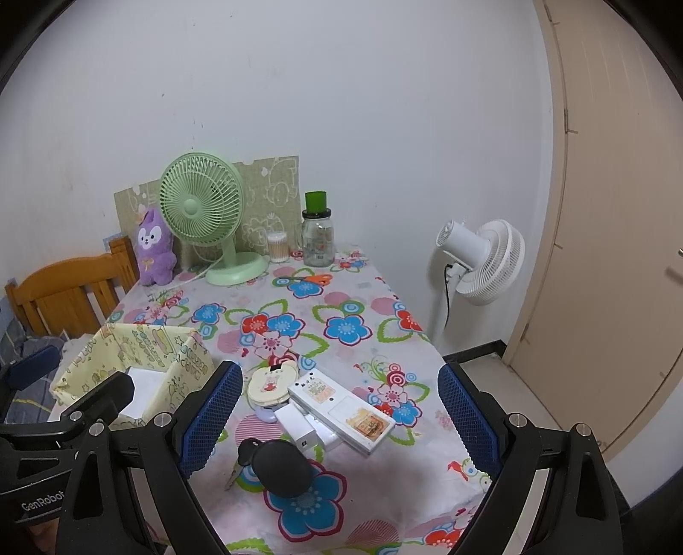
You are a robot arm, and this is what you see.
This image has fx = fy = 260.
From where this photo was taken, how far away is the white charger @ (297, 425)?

Looks like 25 centimetres.

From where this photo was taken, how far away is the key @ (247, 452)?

Looks like 24 centimetres.

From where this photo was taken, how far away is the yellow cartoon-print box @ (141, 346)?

Looks like 30 centimetres.

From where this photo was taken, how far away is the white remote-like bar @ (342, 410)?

Looks like 25 centimetres.

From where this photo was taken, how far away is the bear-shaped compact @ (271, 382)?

Looks like 32 centimetres.

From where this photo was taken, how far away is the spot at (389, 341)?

Looks like 42 centimetres.

